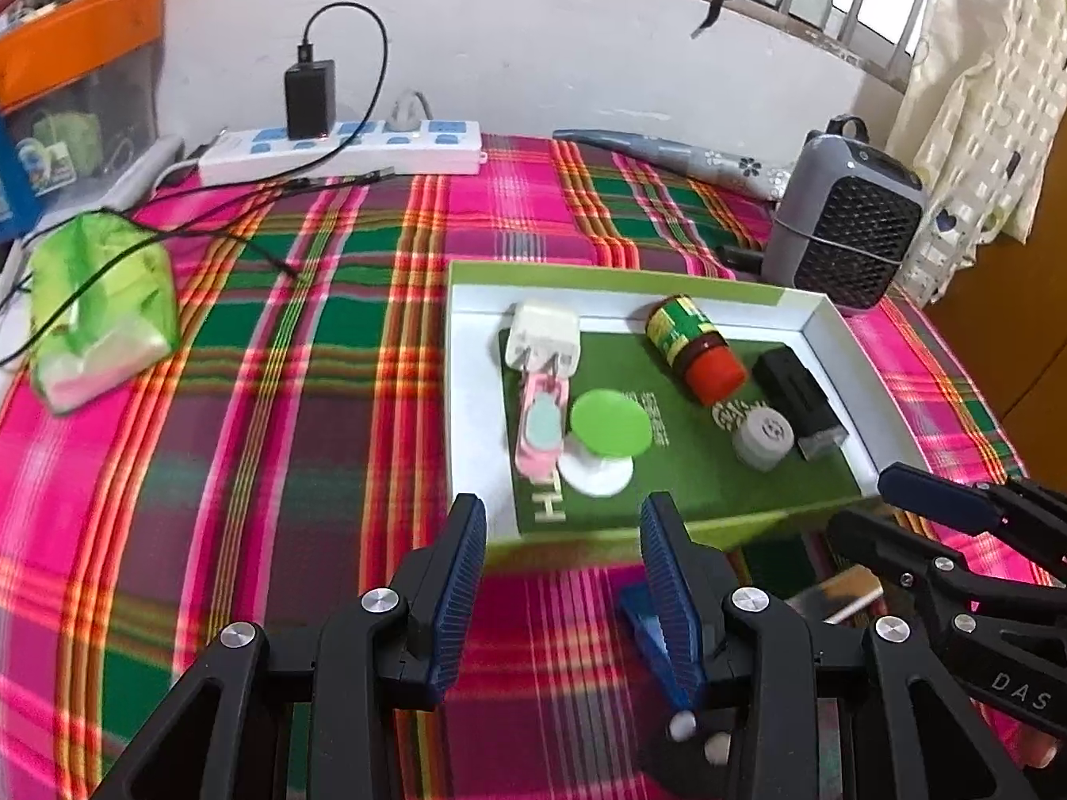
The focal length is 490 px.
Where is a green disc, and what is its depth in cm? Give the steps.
Position in the image: (606, 419)
Endpoints: (571, 424), (650, 424)
Size in pixels = 650 - 571 = 79 px
True size ≈ 3.2 cm
Depth = focal length · true size / size in pixels = 490 · 3.2 / 79 = 19.8 cm
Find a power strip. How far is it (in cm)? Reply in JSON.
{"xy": [443, 147], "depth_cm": 35.7}
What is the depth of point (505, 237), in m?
0.307
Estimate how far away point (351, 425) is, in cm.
20.1
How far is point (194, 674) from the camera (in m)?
0.050
